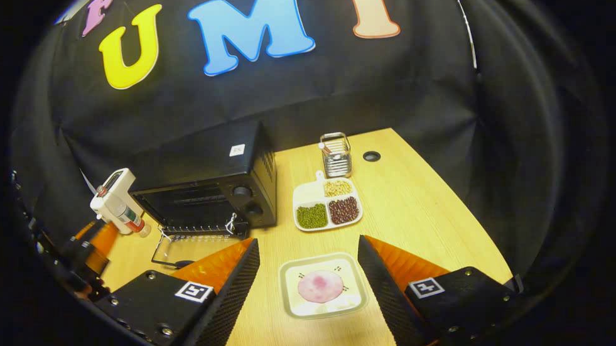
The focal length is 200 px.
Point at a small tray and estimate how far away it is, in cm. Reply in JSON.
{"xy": [308, 193], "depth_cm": 51.2}
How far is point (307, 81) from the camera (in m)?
0.560
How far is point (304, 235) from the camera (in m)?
0.415
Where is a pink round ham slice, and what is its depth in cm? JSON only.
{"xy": [319, 284], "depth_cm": 29.6}
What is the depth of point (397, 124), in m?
0.688
